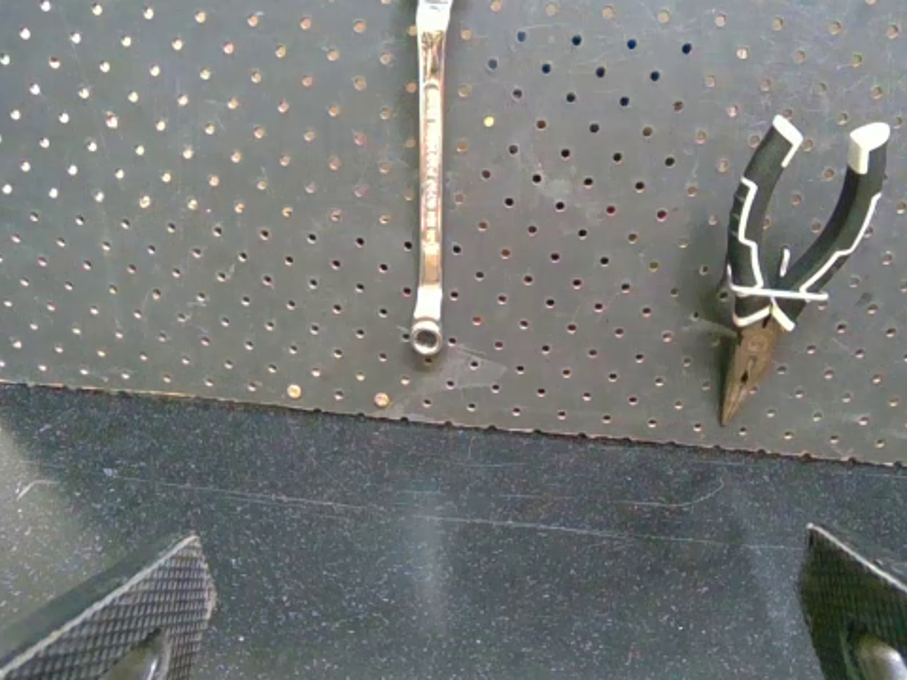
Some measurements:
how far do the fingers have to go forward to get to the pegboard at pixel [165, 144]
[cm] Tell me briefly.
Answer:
25 cm forward.
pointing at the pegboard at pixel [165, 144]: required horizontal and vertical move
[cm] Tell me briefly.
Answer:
Just 19 cm to the left and 2 cm up.
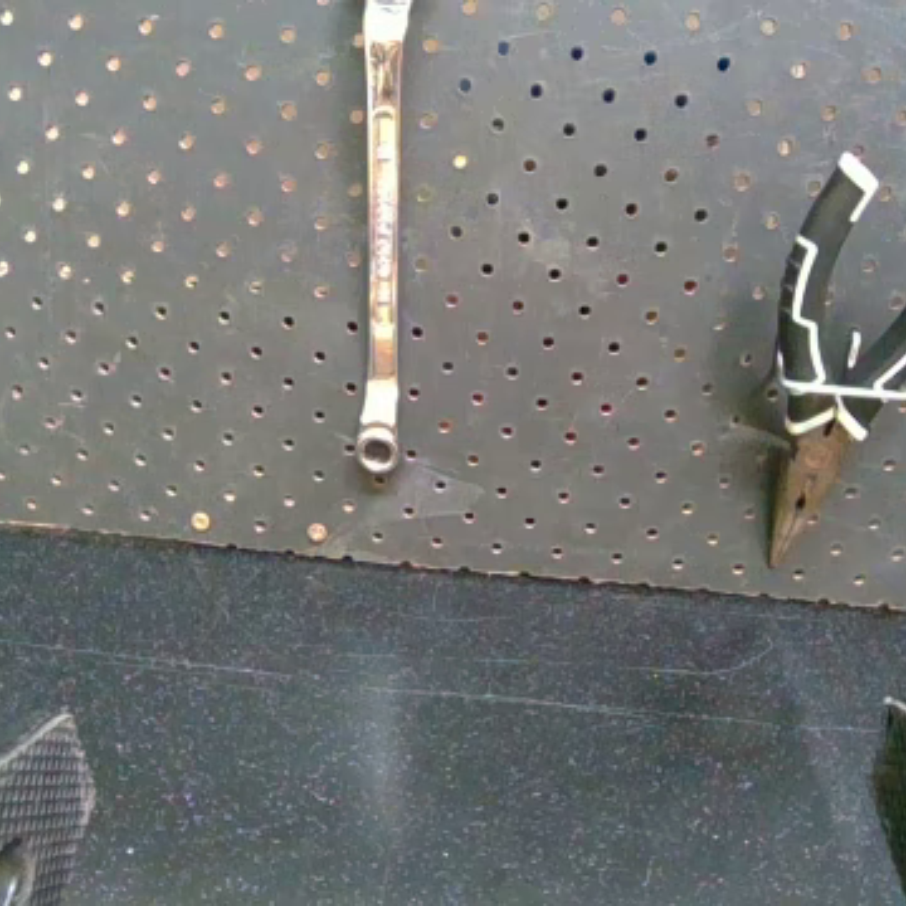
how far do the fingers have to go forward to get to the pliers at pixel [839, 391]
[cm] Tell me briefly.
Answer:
20 cm forward.
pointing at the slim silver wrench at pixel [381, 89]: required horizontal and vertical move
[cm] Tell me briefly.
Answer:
Just 4 cm to the left and 6 cm up.
